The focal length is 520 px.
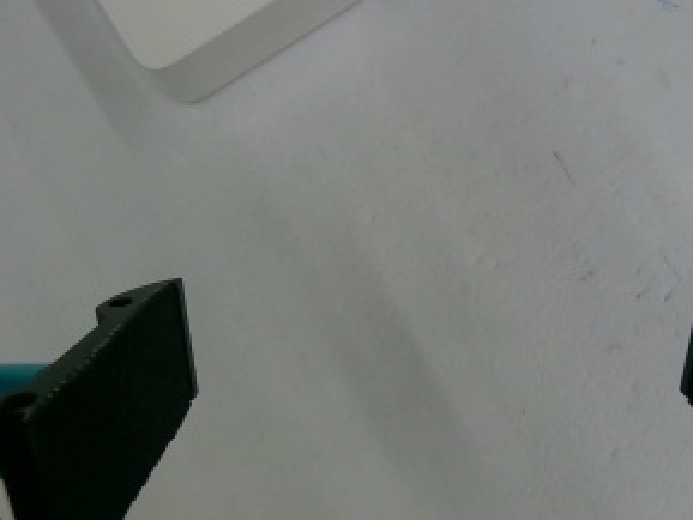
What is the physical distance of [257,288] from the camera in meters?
0.19

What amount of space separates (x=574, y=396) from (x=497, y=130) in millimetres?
98

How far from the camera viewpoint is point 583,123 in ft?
0.60

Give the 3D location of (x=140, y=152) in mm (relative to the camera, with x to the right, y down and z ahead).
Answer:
(-74, -39, 193)

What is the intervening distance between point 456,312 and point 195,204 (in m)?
0.10

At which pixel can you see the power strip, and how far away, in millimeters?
(221,25), 164 millimeters

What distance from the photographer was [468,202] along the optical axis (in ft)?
0.60

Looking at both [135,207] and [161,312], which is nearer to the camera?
[161,312]

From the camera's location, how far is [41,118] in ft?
0.65

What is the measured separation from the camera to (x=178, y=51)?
165 millimetres

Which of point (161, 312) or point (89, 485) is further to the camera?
point (161, 312)

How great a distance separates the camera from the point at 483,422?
0.18m

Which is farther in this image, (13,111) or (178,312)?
(13,111)

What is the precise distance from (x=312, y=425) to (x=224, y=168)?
0.10m

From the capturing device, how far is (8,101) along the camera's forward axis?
0.20 meters

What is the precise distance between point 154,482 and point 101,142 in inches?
4.83

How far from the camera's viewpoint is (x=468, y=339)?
0.594ft

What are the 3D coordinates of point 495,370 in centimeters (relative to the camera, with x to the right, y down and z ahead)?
(5.2, 3.9, 18.0)
